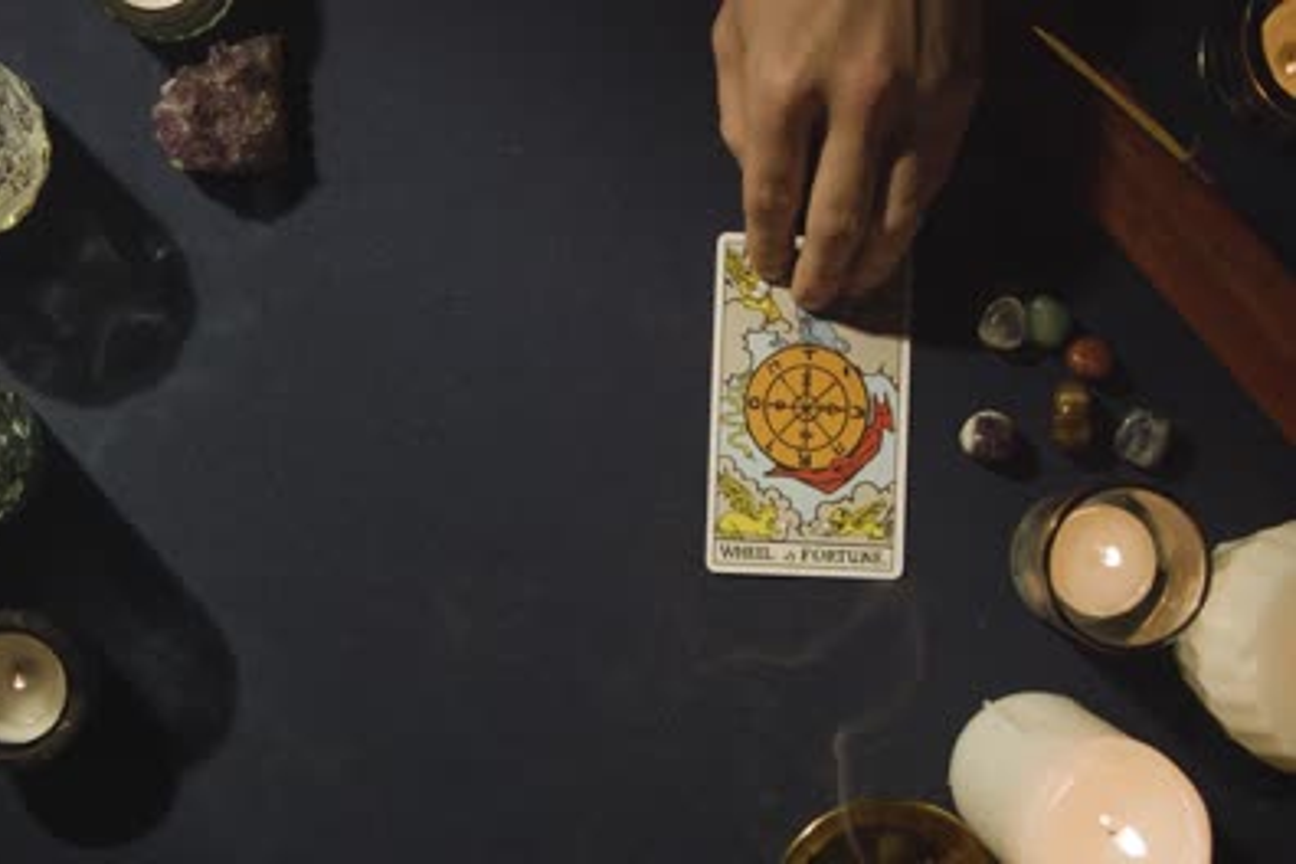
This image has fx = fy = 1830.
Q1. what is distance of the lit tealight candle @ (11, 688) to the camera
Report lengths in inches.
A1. I'd estimate 24.2 inches.

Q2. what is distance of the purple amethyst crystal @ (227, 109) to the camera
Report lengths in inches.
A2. I'd estimate 24.3 inches.

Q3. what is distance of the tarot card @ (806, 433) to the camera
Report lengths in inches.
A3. I'd estimate 25.0 inches.

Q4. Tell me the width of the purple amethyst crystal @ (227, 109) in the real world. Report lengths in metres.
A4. 0.046 metres, roughly.

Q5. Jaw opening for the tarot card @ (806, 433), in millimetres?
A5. 67 millimetres, roughly.

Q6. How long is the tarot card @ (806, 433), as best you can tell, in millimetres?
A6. close to 122 millimetres

